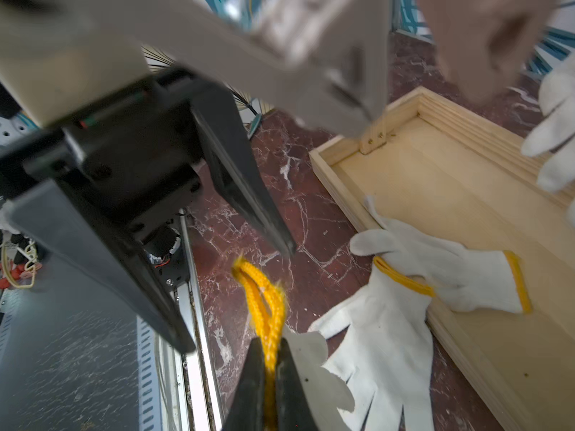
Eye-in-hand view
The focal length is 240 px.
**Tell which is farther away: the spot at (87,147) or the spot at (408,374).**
the spot at (408,374)

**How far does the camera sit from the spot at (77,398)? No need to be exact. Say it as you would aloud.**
thirty-nine centimetres

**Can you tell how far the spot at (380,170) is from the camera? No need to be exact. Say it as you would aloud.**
forty-six centimetres

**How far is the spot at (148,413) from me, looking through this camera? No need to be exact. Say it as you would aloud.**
thirty-five centimetres

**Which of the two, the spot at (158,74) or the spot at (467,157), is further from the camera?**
the spot at (467,157)

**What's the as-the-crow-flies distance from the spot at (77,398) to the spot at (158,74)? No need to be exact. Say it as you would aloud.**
fifty-four centimetres

